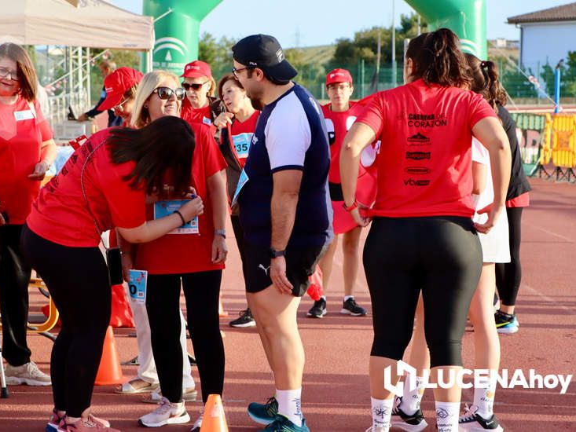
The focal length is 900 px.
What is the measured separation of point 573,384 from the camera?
5.65 meters

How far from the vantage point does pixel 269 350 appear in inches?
179

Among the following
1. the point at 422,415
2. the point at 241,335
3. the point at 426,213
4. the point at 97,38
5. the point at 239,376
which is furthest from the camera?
the point at 97,38

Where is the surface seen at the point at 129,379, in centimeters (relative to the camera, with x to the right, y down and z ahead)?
(-100, 103, 564)

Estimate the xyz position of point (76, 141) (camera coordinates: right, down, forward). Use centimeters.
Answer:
(-135, -47, 574)

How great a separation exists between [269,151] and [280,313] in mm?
799

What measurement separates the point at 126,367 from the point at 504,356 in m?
2.58

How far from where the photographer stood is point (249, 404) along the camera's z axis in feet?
17.1

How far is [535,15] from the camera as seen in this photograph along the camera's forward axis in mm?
75055

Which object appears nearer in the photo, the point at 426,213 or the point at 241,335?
the point at 426,213

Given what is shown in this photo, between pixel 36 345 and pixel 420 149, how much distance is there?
384 cm

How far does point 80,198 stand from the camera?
14.0ft

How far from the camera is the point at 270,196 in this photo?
168 inches

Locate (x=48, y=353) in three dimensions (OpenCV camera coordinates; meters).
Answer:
(-1.72, 0.99, 6.43)

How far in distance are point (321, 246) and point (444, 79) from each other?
976mm

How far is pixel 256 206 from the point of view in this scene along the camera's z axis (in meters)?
4.31

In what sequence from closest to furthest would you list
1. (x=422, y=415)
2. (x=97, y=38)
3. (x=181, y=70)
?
(x=422, y=415) → (x=97, y=38) → (x=181, y=70)

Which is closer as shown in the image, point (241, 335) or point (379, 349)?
point (379, 349)

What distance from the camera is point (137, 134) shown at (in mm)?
4215

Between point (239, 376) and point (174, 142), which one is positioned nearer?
point (174, 142)

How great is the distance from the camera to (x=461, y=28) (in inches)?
618

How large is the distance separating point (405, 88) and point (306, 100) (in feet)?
1.53

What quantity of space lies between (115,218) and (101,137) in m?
0.40
